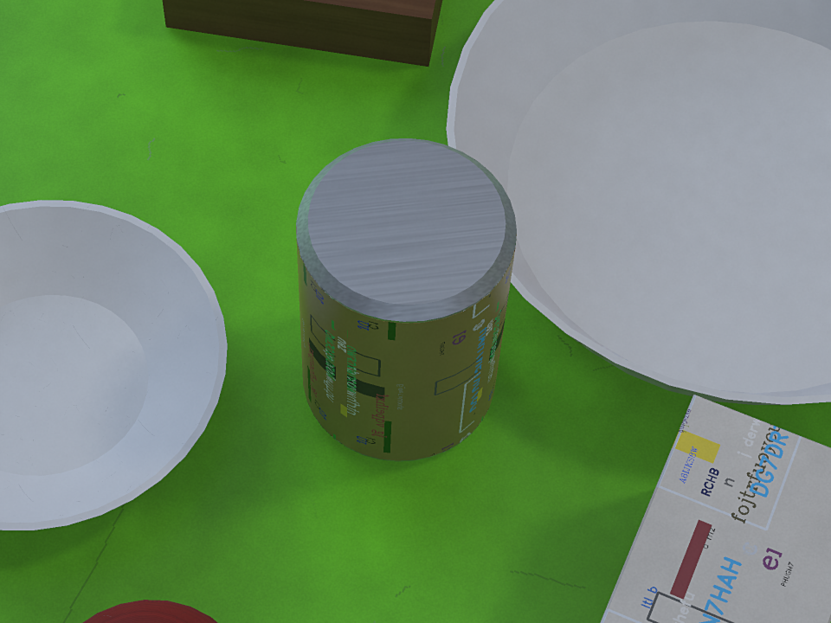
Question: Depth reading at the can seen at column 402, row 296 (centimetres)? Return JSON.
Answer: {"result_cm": 57.4}

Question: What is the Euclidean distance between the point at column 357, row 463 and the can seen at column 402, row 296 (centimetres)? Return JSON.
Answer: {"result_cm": 11.1}

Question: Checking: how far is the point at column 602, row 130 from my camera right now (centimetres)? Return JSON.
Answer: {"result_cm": 74.4}

